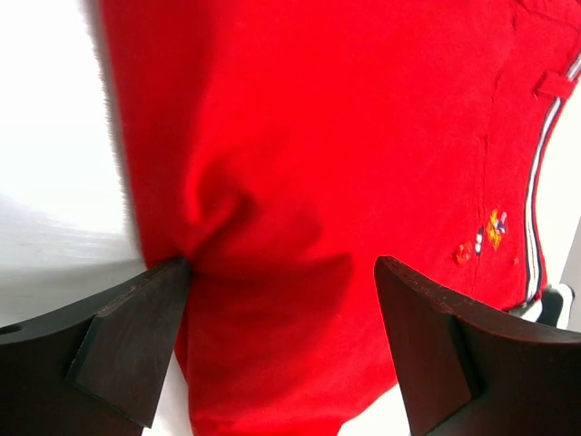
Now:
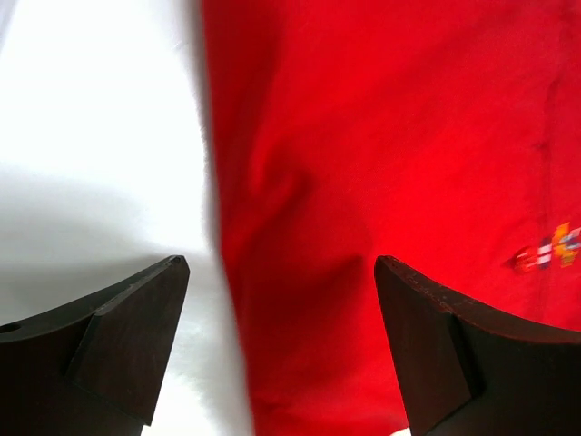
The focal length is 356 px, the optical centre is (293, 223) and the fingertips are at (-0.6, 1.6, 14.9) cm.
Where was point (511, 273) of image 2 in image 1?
[453, 264]
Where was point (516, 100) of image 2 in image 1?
[467, 93]
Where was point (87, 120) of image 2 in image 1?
out of view
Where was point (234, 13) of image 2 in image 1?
out of view
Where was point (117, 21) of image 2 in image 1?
out of view
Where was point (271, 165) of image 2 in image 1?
[205, 193]
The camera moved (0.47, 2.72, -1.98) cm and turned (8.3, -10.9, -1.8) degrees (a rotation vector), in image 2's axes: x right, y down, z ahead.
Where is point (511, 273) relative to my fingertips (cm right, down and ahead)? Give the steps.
Match in image 1: (453, 264)
Lens distortion: small
Corrected for the turn = (453, 264) rotated by (-8.3, 10.9, 1.8) degrees = (548, 333)
Disparity in y = 333 − 273 = 60 px
Pixels from centre = 333 − 223 = 110 px
Depth = (focal length × move down − pixels from centre × move ahead) ÷ disparity = (356 × 2.72 − 110 × (-1.98)) ÷ 60 = (968.32 − (-217.8)) ÷ 60 = 1186.12 ÷ 60 = 19.8 cm
Right of the camera ≈ 12.3 cm
Down from the camera ≈ 2.9 cm
From the fingertips = (right, down, depth) − fingertips = (12.3, 2.9, 19.8) − (-0.6, 1.6, 14.9) = (12.9, 1.3, 4.9) cm
Is that point where the fingertips would close? no
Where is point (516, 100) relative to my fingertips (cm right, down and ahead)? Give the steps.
Match in image 1: (467, 93)
Lens distortion: small
Corrected for the turn = (467, 93) rotated by (-8.3, 10.9, 1.8) degrees = (554, 144)
Disparity in y = 144 − 100 = 44 px
Pixels from centre = 144 − 223 = -79 px
Depth = (focal length × move down − pixels from centre × move ahead) ÷ disparity = (356 × 2.72 − (-79) × (-1.98)) ÷ 44 = (968.32 − 156.42) ÷ 44 = 811.9 ÷ 44 = 18.5 cm
Right of the camera ≈ 11.8 cm
Down from the camera ≈ -6.5 cm
From the fingertips = (right, down, depth) − fingertips = (11.8, -6.5, 18.5) − (-0.6, 1.6, 14.9) = (12.4, -8.1, 3.6) cm
Is that point where the fingertips would close? no
